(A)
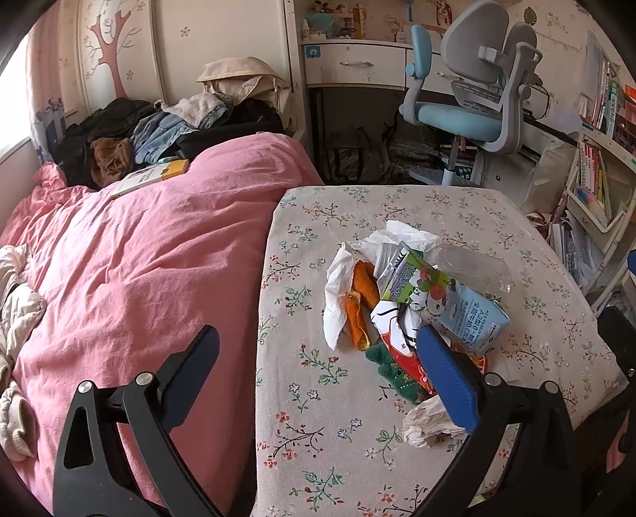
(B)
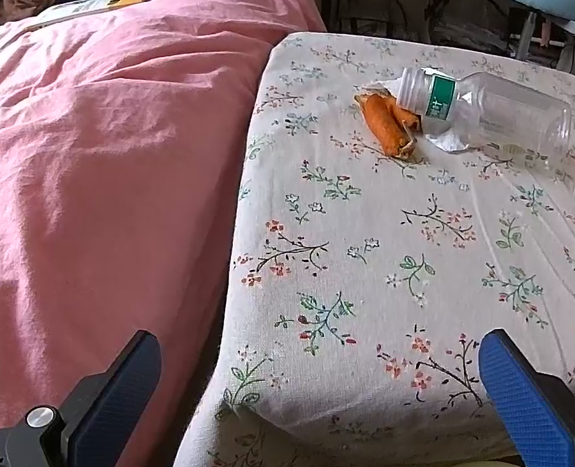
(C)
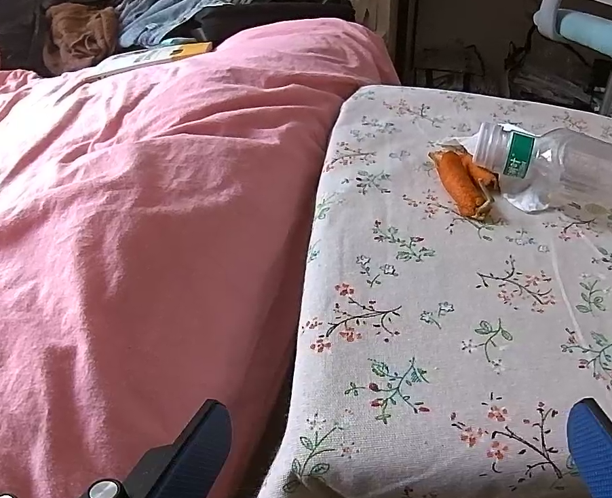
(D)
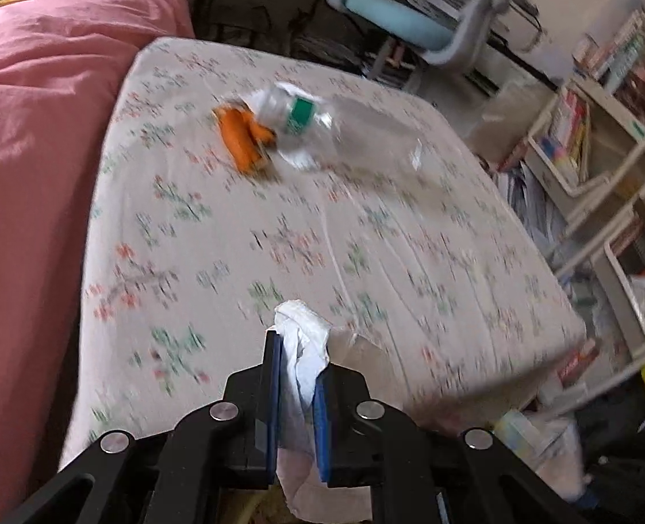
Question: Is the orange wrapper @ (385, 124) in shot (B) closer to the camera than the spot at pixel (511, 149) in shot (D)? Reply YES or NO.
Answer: YES.

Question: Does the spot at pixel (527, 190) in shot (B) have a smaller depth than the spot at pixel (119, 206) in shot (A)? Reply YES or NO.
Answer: YES.

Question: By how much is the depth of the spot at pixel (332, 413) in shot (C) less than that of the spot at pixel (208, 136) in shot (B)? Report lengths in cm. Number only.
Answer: 15.2

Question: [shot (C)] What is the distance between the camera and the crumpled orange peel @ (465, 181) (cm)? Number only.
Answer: 32.3

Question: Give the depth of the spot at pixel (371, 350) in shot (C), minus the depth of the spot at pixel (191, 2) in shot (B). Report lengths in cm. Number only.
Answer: -28.0

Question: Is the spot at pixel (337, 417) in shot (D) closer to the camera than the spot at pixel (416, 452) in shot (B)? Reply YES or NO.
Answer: YES.

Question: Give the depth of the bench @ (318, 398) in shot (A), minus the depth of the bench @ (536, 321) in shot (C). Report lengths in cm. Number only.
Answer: -3.4

